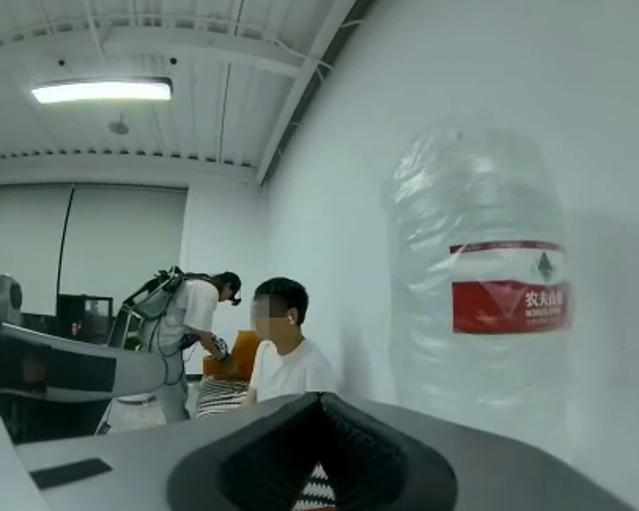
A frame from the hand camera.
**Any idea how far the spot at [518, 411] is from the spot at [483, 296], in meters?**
Estimated: 0.139 meters.

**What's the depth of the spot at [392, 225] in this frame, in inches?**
I'd say 14.0 inches.

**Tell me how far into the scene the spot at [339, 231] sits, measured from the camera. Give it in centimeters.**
Roughly 117.7 centimeters from the viewpoint.

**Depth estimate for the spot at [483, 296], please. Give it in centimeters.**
It's 21.4 centimeters away.

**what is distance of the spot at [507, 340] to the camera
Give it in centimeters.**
I'd estimate 19.4 centimeters.

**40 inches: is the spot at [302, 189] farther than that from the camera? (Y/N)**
Y.

